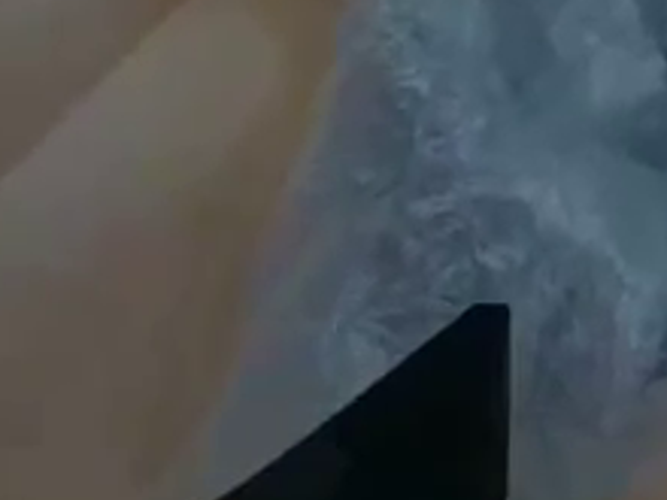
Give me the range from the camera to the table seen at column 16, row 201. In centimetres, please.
25.0

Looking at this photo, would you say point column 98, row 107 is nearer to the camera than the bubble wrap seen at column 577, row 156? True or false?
false

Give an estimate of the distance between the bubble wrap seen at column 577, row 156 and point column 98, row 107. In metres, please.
0.159

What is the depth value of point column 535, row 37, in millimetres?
161

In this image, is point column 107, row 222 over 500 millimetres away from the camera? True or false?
false

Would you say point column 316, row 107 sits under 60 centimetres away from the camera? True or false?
true

